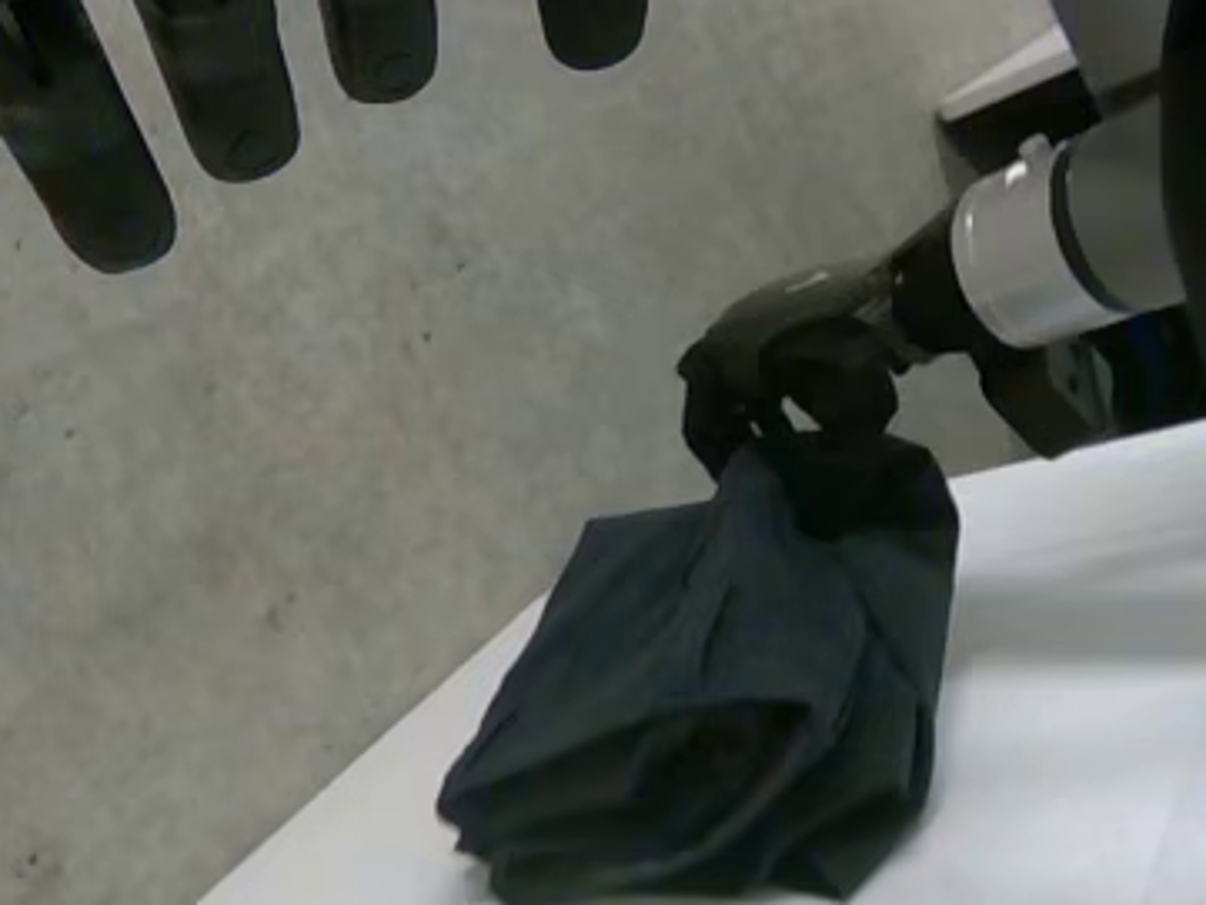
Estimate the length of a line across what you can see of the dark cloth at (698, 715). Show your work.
Physical size ≈ 15.5 cm
Edges: (694, 505), (703, 892)
Size in the image = sqrt((703 - 694)^2 + (892 - 505)^2) = 387 px
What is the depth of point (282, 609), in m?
0.824
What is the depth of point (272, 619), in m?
0.816
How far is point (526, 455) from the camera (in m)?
1.012
